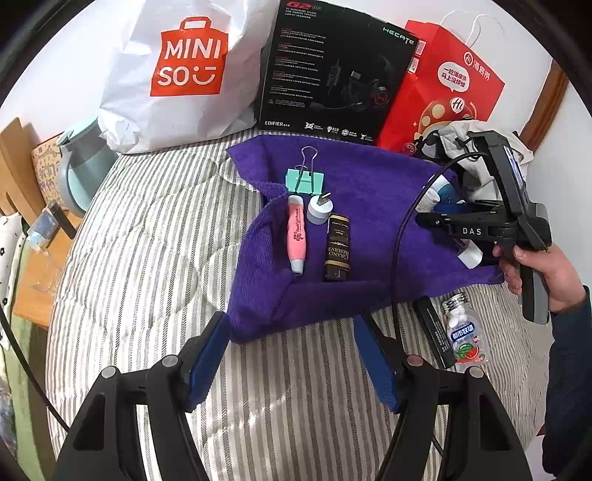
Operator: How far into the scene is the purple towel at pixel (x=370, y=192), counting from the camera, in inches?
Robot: 11in or so.
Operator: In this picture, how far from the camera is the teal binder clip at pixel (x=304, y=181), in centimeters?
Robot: Estimated at 24cm.
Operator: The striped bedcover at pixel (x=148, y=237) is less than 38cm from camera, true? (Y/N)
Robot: Y
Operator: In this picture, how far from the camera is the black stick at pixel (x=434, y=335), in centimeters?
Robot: The camera is 18cm from the black stick at pixel (x=434, y=335).
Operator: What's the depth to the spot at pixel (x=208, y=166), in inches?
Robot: That's 10in.
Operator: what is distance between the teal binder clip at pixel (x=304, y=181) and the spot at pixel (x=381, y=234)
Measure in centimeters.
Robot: About 10cm apart.
